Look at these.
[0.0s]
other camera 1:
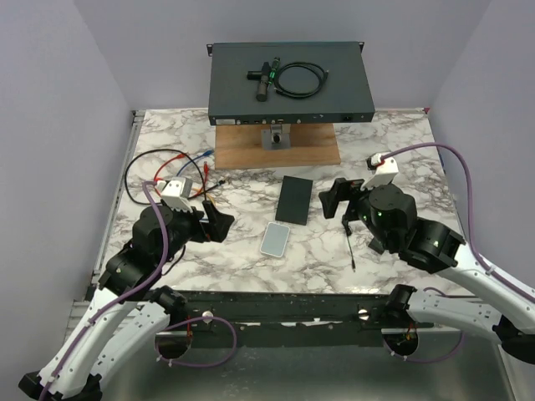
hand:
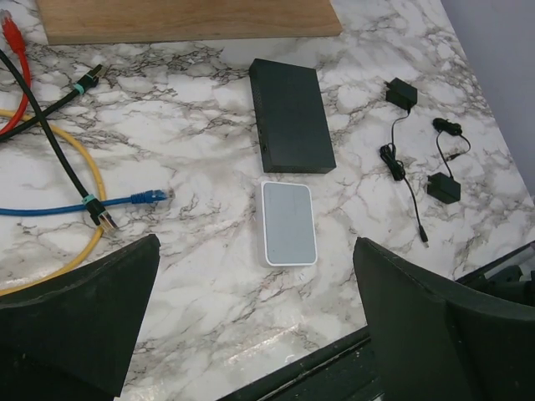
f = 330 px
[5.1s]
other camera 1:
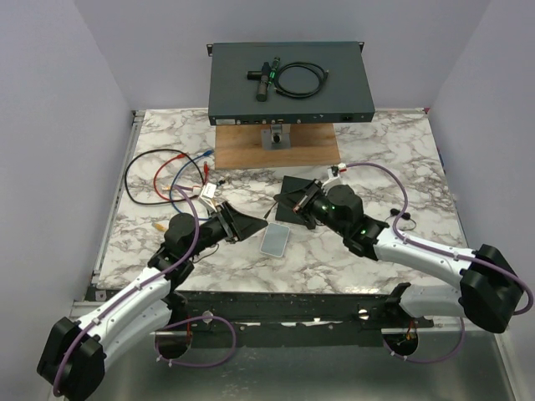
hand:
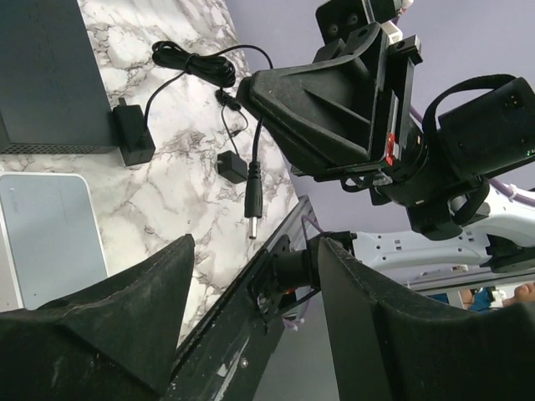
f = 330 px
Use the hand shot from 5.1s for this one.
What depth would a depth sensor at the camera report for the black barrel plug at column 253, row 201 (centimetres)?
Approx. 14.7 cm
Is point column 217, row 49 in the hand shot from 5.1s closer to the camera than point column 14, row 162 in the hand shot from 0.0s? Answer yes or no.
No
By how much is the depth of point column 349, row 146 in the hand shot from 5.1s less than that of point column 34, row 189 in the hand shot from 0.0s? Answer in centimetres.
13.9 cm
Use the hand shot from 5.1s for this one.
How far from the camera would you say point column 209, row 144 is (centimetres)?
Approx. 50.6 cm
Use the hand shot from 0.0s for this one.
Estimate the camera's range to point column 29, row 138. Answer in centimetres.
Approx. 32.7 cm
